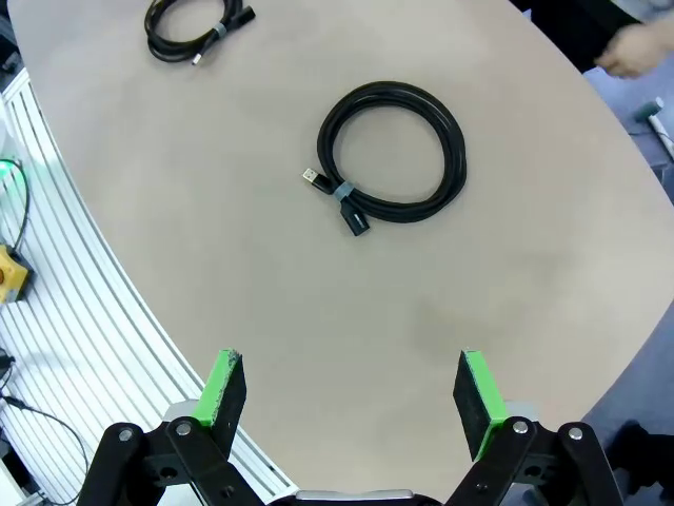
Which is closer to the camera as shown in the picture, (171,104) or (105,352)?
(171,104)

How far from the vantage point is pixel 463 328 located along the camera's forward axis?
0.370m

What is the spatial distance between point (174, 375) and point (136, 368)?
0.222 feet

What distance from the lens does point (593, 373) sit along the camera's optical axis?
364 millimetres

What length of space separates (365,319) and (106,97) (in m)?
0.419

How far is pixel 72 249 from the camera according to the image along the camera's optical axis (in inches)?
20.90

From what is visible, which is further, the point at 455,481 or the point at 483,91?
the point at 483,91

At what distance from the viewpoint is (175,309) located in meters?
0.376

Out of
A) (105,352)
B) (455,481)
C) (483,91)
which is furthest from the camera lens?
(105,352)

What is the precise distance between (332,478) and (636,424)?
1.583 m

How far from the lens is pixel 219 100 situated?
389 mm

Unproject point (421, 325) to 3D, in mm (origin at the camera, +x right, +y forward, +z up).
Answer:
(84, 371, -63)

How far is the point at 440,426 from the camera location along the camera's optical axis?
364 mm

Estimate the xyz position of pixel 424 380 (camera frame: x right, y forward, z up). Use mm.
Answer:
(89, 368, -119)

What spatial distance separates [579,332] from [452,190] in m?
0.220

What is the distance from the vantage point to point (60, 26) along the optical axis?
406 millimetres

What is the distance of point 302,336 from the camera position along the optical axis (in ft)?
1.221

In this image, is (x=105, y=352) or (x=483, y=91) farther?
(x=105, y=352)

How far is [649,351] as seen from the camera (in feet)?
3.880

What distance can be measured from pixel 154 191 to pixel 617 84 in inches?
74.41

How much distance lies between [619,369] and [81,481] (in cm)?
87.3

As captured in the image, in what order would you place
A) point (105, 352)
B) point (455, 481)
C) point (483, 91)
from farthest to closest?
1. point (105, 352)
2. point (483, 91)
3. point (455, 481)

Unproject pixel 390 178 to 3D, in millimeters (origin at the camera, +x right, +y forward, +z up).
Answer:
(54, 380, 85)
